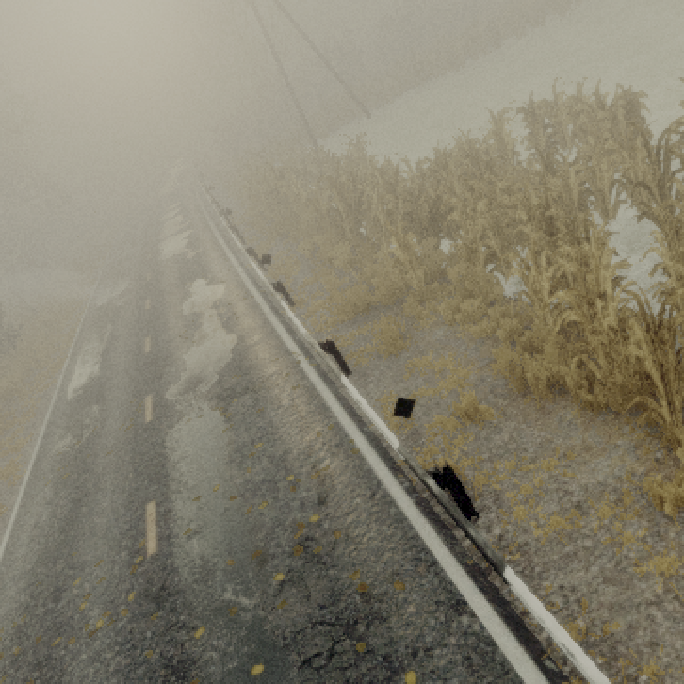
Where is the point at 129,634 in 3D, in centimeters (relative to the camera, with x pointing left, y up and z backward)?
(285, -394, -784)

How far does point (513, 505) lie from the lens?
22.1ft

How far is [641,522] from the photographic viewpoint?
571cm

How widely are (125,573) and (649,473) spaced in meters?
7.58

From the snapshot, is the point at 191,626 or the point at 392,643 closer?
the point at 392,643

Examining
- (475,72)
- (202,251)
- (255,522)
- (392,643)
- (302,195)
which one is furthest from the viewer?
(475,72)

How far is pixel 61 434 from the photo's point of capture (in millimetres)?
16452

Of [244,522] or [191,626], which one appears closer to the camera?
[191,626]

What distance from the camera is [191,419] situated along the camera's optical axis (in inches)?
502

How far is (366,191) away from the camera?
61.3 feet

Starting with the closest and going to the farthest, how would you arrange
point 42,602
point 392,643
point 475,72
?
point 392,643 < point 42,602 < point 475,72

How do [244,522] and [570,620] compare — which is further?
[244,522]

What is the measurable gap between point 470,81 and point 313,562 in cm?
3105

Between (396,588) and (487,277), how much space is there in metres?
6.37

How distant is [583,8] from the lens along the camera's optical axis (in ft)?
110

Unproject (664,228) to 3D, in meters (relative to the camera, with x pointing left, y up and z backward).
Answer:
(-4.34, 1.48, -8.08)

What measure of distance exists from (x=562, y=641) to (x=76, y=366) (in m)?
20.8

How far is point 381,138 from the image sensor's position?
32.7 metres

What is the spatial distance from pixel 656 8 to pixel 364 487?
88.2 feet

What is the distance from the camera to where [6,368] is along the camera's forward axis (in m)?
26.9
